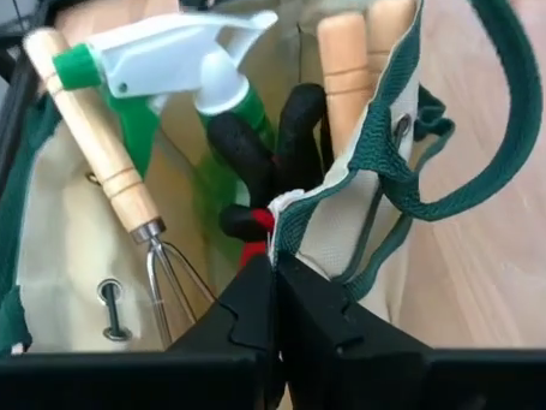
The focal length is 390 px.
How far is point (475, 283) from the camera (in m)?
0.216
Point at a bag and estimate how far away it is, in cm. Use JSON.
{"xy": [369, 177], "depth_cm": 11.2}
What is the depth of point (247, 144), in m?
0.145
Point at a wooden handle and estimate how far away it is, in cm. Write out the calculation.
Position in the image: (78, 104)
Opposite edges: (74, 136), (106, 118)
Span in pixels = sqrt((106 - 74)^2 + (136 - 118)^2) = 37 px
Physical span ≈ 1.3 cm
Depth = focal length * physical span / span in pixels = 390 * 1.3 / 37 = 13.7 cm
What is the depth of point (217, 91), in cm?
14.4
